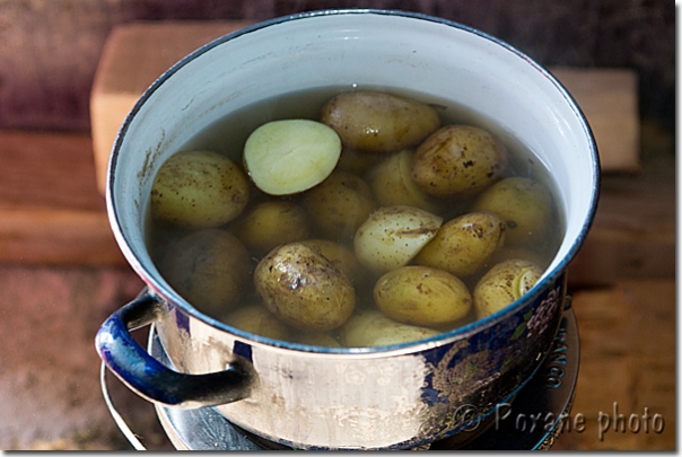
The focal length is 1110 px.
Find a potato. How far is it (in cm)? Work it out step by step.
Pixel: (379, 121)
Endpoints: (322, 115), (439, 125)
Size in the image = √((439 − 322)² + (125 − 115)²) = 117 px
Physical size ≈ 6.4 cm
Distance from the camera = focal length × physical size ÷ size in the image = 1110 × 6.4 ÷ 117 = 60.7 cm
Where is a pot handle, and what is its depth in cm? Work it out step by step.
Pixel: (158, 372)
Endpoints: (99, 328), (235, 401)
Size in the image = √((235 − 99)² + (401 − 328)²) = 154 px
Physical size ≈ 6.3 cm
Distance from the camera = focal length × physical size ÷ size in the image = 1110 × 6.3 ÷ 154 = 45.4 cm
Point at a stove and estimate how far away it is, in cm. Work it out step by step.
Pixel: (487, 432)
Endpoints: (121, 429), (571, 398)
Size in the image = √((571 − 121)² + (429 − 398)²) = 451 px
Physical size ≈ 22.3 cm
Distance from the camera = focal length × physical size ÷ size in the image = 1110 × 22.3 ÷ 451 = 54.9 cm
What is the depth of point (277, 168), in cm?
57.6
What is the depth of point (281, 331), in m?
0.515
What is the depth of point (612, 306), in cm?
89.5
